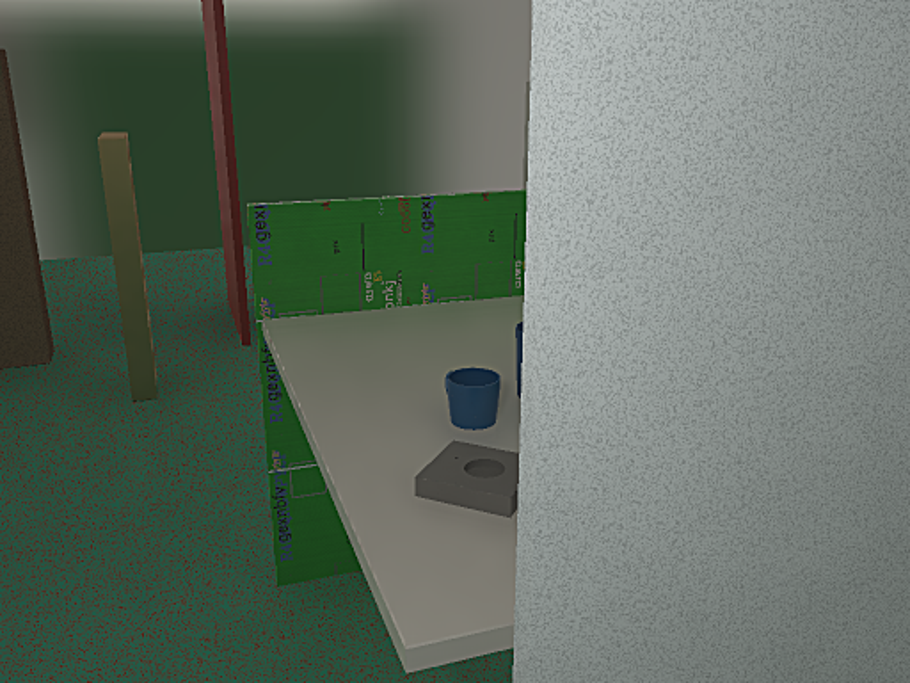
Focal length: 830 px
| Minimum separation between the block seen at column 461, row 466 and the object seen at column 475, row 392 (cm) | 9 |
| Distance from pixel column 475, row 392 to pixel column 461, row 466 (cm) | 16 |
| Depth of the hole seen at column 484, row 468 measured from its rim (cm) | 1 |
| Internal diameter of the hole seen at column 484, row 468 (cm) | 5 |
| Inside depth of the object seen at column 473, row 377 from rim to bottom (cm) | 6 |
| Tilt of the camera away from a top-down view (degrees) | 71 |
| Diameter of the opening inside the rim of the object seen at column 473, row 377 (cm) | 7 |
